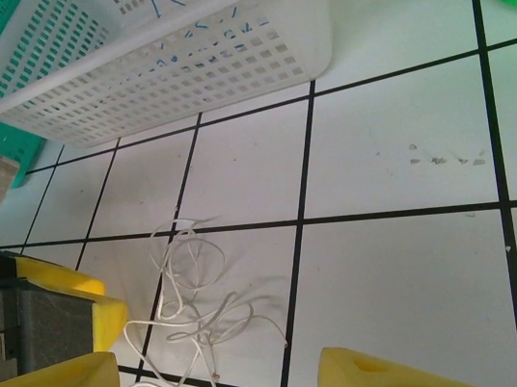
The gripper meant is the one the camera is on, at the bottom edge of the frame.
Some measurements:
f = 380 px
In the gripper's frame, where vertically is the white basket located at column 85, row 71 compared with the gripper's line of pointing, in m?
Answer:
Shift 0.055 m up to line up.
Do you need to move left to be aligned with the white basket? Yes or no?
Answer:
yes
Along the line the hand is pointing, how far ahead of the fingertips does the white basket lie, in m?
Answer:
About 0.196 m along the axis.
